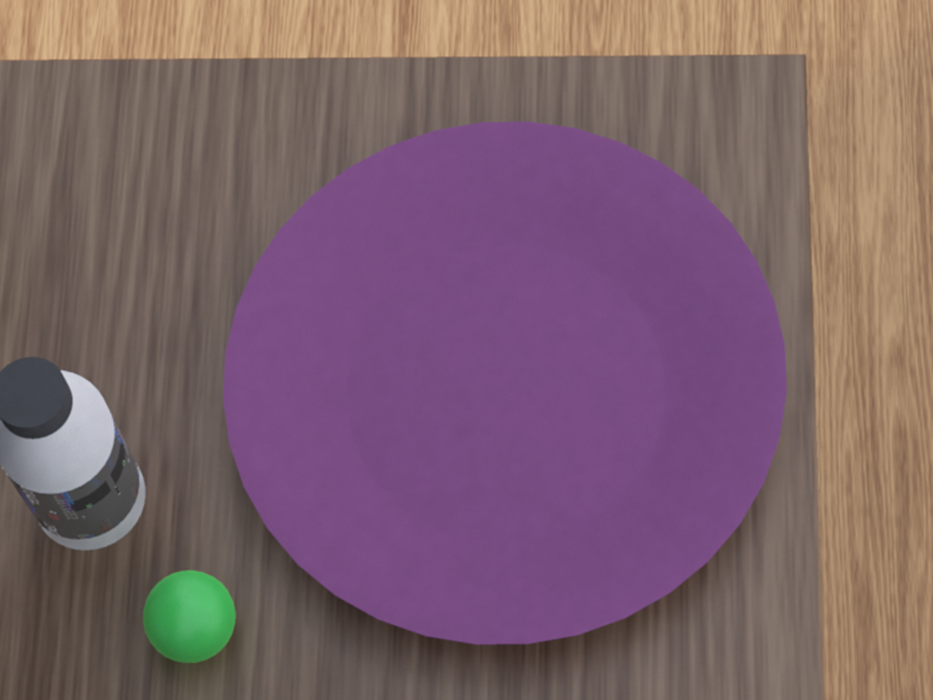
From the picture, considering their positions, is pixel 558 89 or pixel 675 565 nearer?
pixel 675 565

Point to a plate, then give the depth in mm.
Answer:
(505, 383), 1147 mm

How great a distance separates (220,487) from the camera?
1140mm

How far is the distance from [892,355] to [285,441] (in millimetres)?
1069

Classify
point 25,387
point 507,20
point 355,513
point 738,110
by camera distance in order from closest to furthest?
point 25,387, point 355,513, point 738,110, point 507,20

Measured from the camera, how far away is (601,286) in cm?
116.2

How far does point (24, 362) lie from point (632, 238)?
28.7cm

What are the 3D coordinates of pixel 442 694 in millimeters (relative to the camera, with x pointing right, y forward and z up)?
(-10, 1099, -145)

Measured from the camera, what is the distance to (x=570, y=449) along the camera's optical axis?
113.3 cm

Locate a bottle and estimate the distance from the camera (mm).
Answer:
(66,456), 1046 mm

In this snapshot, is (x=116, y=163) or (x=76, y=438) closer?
(x=76, y=438)

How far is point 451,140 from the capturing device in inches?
46.16

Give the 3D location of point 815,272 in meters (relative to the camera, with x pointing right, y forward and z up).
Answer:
(0.287, 2.144, 0.064)

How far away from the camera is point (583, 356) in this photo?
1.149 m

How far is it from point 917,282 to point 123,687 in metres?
1.166

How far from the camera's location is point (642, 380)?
1.144m

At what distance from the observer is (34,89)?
4.010 ft

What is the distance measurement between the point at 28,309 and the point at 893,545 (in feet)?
3.400

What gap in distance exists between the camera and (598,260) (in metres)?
1.166
